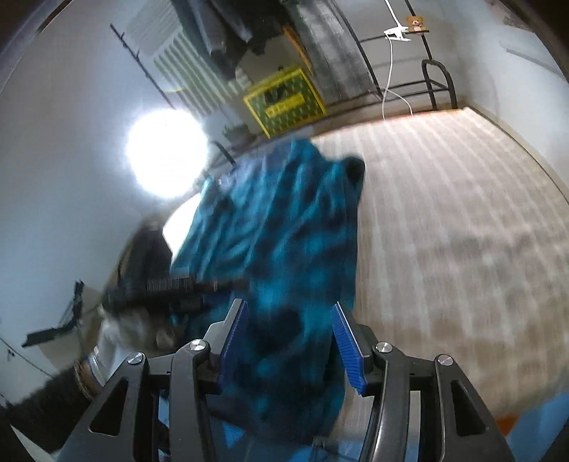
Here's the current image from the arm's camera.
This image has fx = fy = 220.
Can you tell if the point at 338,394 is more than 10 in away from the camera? No
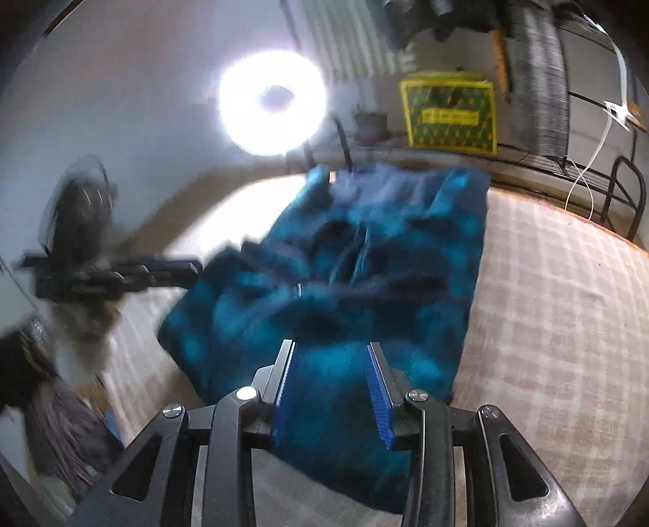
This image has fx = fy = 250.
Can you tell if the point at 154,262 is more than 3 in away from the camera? Yes
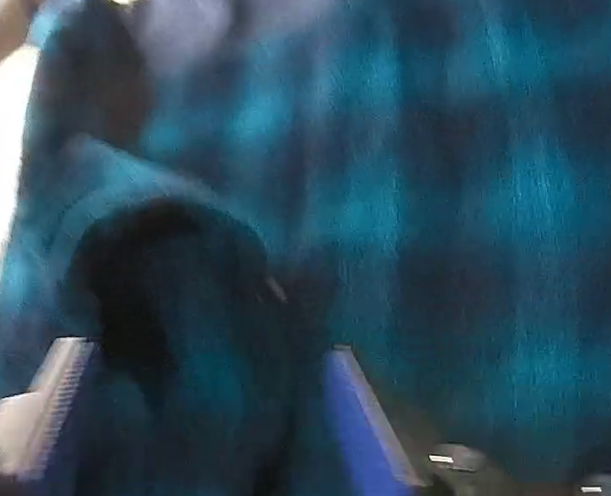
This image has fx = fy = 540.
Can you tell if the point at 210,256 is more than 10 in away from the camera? No
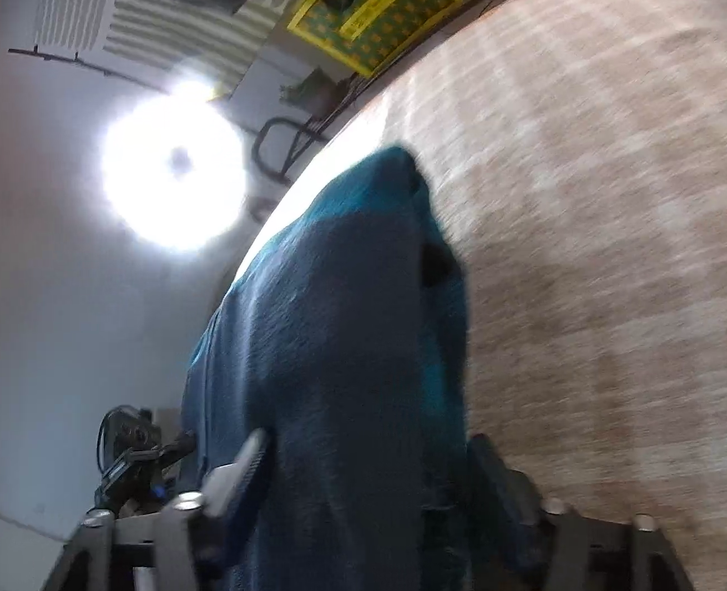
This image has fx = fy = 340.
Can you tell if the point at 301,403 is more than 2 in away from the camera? Yes
